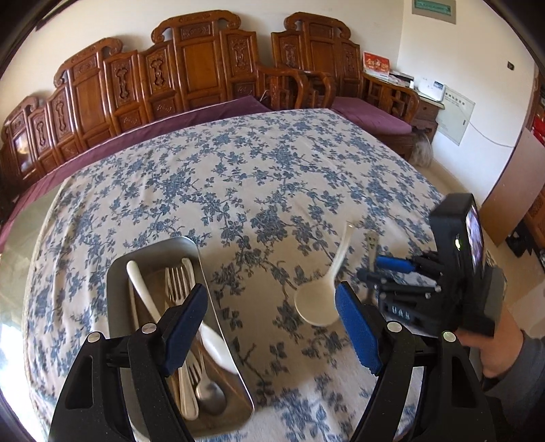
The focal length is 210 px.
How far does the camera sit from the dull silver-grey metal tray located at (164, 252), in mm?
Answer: 229 mm
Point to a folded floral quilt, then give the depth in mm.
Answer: not in the image
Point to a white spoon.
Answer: (211, 343)
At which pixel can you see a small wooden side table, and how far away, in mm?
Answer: (429, 108), 1037 mm
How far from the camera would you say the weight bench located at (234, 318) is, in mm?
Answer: not in this picture
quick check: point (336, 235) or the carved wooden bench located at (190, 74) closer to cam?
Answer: point (336, 235)
